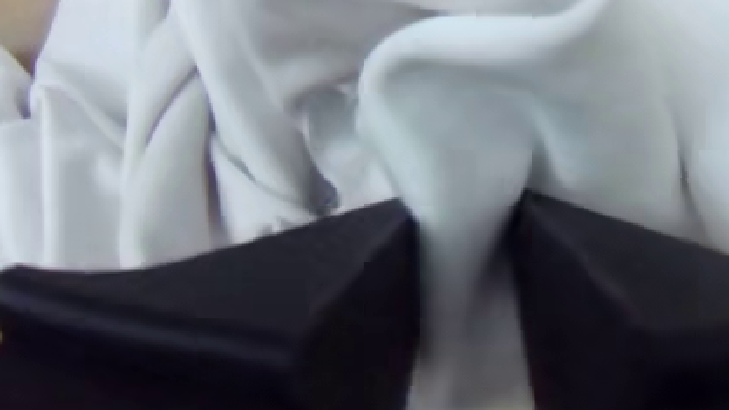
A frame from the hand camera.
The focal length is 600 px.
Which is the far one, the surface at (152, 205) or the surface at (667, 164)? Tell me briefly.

The surface at (152, 205) is more distant.

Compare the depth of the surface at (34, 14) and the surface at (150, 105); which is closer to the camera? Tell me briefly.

That's the surface at (150, 105).

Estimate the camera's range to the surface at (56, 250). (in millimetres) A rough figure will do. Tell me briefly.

It's about 144mm away.

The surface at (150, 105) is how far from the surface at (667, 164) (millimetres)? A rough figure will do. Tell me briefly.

Somewhere around 118mm.

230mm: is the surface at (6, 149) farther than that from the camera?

Nope.

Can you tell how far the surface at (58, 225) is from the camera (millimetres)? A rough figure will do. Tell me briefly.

Roughly 145mm from the viewpoint.

